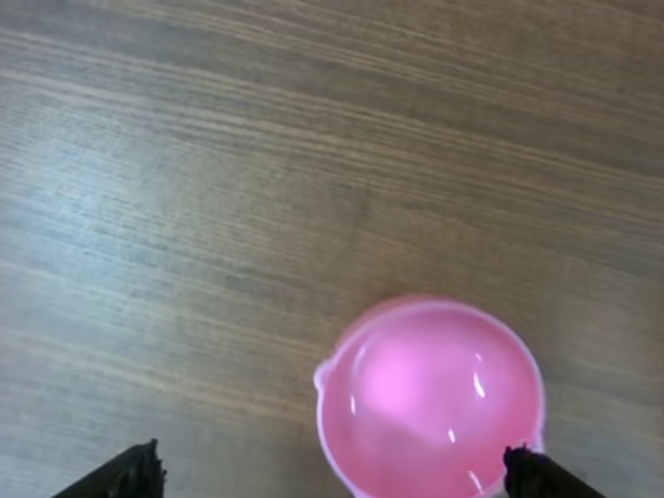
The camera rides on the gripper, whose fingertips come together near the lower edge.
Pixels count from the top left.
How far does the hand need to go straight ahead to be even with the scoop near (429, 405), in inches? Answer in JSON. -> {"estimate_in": 3.6}
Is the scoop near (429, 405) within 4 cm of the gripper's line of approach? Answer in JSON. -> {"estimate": false}
